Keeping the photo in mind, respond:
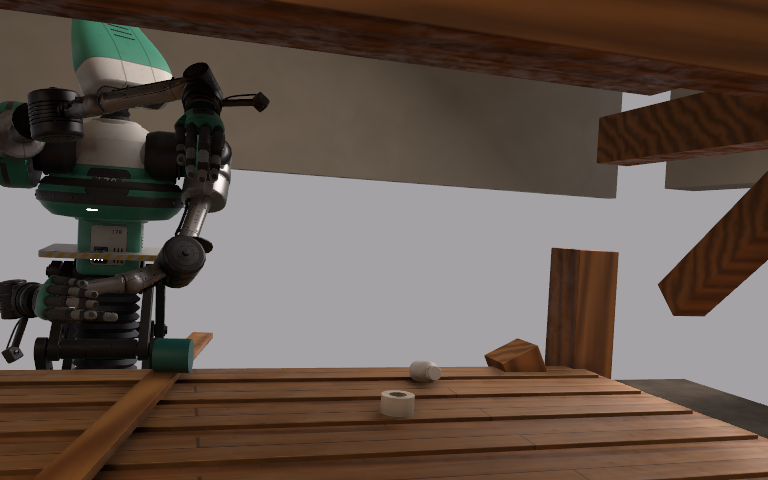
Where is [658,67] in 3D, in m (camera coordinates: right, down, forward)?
(0.264, -0.166, 0.632)

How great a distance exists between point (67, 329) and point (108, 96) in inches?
29.75

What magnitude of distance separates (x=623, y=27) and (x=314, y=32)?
279 millimetres

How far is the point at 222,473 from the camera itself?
29.68 inches

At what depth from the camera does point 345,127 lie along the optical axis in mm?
4537

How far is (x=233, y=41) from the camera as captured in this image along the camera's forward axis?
430.4 centimetres

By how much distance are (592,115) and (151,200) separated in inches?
168.37

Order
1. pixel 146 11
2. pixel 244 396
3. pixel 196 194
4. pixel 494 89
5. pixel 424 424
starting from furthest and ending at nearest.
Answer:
pixel 494 89 > pixel 196 194 > pixel 244 396 > pixel 424 424 > pixel 146 11

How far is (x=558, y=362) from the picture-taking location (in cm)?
150.0

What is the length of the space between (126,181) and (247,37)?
46.0 cm

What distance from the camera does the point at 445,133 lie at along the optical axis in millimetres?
4750

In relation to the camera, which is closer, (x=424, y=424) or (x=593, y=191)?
(x=424, y=424)

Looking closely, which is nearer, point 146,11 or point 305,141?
point 146,11

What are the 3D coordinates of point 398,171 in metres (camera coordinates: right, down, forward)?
(0.103, -0.485, 4.656)

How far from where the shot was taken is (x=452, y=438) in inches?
35.67

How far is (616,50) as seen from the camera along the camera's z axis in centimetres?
59.4

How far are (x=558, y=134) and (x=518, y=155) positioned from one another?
0.378 meters

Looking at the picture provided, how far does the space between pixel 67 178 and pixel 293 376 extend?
0.698m

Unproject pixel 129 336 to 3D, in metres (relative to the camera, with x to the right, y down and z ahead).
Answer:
(-0.611, 0.232, 1.578)

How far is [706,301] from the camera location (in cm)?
115.4

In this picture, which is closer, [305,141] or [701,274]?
[701,274]

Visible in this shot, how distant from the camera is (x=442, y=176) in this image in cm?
475.3

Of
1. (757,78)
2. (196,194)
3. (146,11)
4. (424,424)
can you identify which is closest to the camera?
(146,11)
